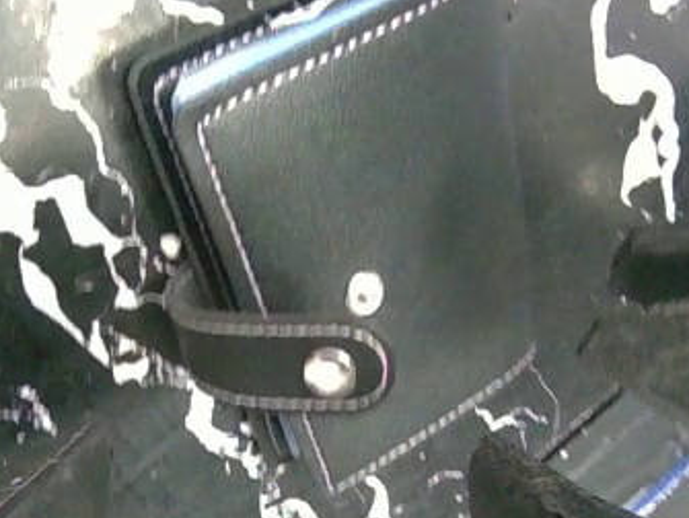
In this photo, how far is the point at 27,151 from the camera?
14.0cm

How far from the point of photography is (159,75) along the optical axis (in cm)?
14.6

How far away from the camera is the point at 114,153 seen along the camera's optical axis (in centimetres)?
15.0

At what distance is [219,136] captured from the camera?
0.454 ft

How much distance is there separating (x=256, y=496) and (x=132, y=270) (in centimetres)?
7.4

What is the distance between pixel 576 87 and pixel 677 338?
0.09m

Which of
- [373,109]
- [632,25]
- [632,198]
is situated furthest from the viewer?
[632,198]

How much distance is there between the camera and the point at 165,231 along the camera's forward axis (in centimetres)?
16.1

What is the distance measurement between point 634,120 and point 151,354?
146 mm

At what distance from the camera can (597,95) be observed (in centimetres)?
21.7

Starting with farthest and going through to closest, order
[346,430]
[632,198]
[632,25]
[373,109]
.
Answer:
[632,198], [632,25], [346,430], [373,109]

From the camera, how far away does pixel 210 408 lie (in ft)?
0.60

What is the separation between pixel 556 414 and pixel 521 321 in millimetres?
72

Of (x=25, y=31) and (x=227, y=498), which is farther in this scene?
(x=227, y=498)

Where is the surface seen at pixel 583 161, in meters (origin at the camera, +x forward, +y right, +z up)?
(0.223, 0.063, 0.026)

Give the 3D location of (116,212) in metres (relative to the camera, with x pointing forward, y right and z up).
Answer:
(0.154, -0.044, 0.009)

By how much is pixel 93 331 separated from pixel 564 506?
0.323 ft

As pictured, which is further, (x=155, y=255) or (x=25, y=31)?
(x=155, y=255)

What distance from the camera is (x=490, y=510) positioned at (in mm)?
133

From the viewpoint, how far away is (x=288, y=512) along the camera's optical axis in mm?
210

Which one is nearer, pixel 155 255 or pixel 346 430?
pixel 155 255

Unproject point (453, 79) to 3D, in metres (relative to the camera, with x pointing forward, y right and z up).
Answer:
(0.165, 0.021, 0.035)

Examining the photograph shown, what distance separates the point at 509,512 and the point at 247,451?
8.8 centimetres
